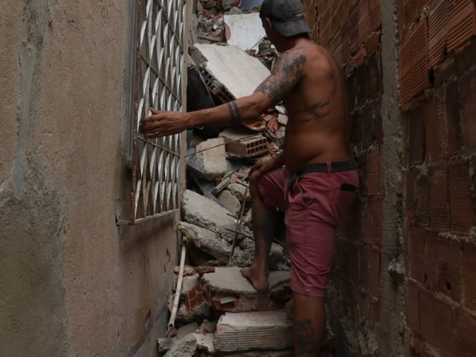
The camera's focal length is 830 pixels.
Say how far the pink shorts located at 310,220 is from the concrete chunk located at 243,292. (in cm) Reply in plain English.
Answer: In the real scene, the pink shorts located at 310,220 and the concrete chunk located at 243,292 are separated by 69 cm, point to point.
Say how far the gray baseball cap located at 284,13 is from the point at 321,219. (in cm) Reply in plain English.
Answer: In the real scene, the gray baseball cap located at 284,13 and the point at 321,219 are separated by 89 cm, point to point.
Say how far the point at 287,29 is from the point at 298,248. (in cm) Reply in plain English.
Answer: In the real scene, the point at 287,29 and the point at 298,248 are separated by 92 cm, point to point.
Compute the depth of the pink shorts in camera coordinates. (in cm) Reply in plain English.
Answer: The camera's distance to the pink shorts comes out to 328 cm.
